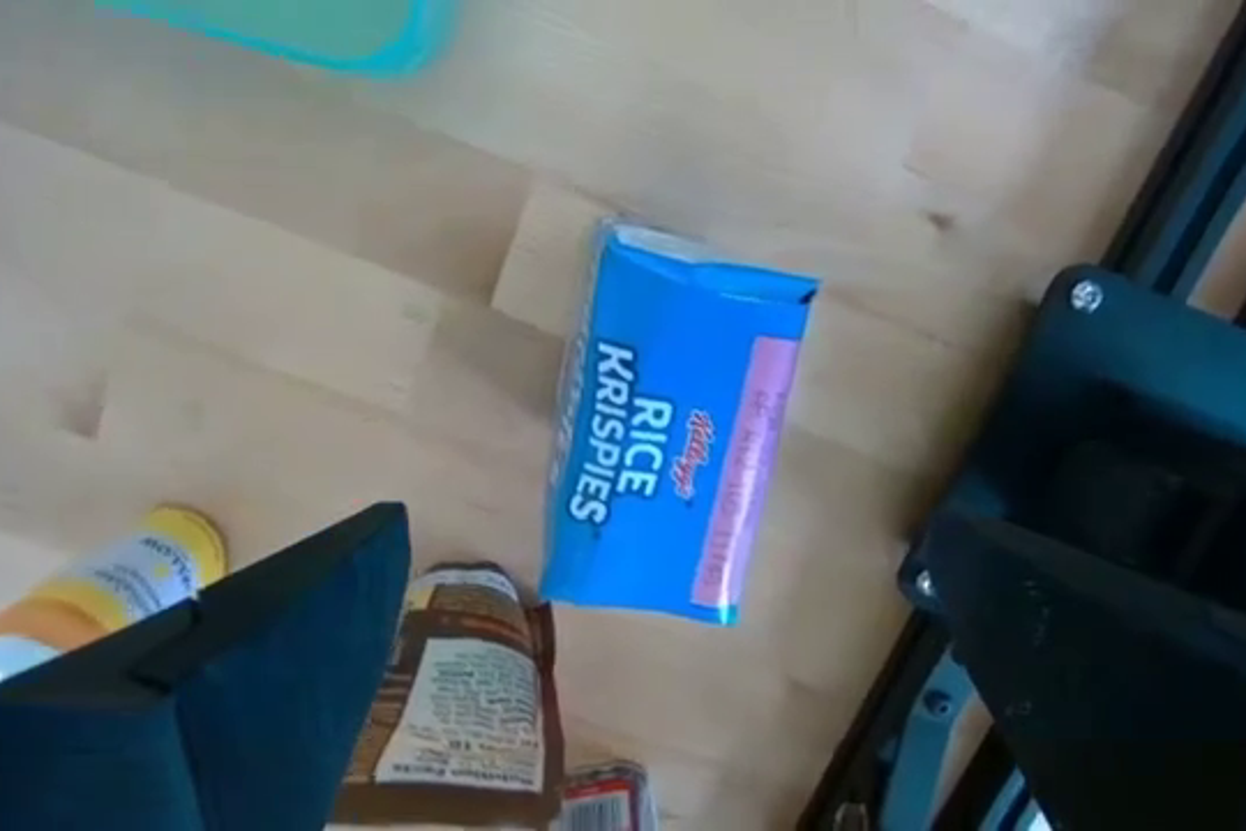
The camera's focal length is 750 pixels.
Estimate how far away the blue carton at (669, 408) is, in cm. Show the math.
True size ≈ 6.9 cm
Edge pixels: (622, 606), (708, 252)
Size in the image = √((708 - 622)² + (606 - 252)²) = 364 px
Distance = focal length × true size / size in the image = 750 × 6.9 / 364 = 14.2 cm
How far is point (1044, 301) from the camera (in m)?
0.235
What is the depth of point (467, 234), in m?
0.248
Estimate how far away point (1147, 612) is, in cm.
7.2
